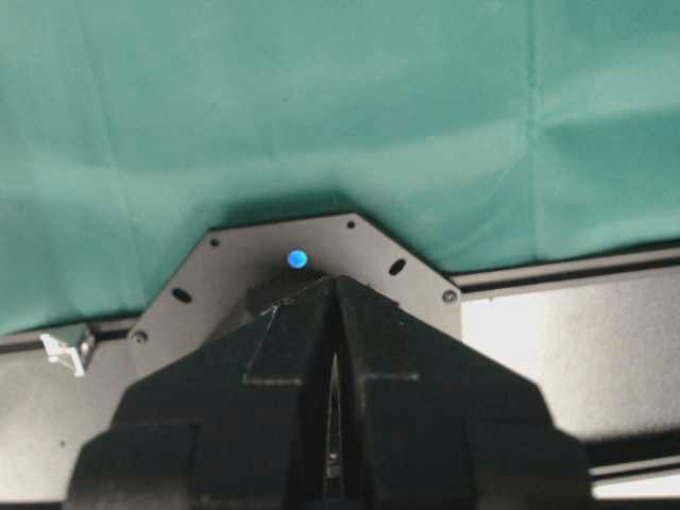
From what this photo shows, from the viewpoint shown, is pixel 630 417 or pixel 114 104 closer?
pixel 114 104

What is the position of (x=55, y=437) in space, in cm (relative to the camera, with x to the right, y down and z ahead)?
(-13.2, 8.0, 32.6)

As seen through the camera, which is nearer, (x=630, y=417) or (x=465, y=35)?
(x=465, y=35)

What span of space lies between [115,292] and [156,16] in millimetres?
110

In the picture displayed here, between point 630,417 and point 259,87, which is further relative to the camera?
point 630,417

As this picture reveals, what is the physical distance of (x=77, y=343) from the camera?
278 millimetres

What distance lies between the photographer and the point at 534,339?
0.310m

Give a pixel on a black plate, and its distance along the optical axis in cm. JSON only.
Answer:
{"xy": [319, 249], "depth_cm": 26.5}

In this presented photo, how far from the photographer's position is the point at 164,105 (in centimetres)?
24.1

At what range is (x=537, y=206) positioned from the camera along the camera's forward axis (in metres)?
0.271

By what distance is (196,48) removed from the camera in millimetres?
233

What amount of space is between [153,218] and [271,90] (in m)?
0.067

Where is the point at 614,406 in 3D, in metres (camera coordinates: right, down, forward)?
(0.132, 0.066, 0.331)

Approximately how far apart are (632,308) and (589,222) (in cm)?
5.7

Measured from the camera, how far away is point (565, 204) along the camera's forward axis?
10.66 inches

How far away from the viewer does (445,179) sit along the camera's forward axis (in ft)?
0.863

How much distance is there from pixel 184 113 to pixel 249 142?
0.97 inches

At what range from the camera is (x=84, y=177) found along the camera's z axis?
0.830ft
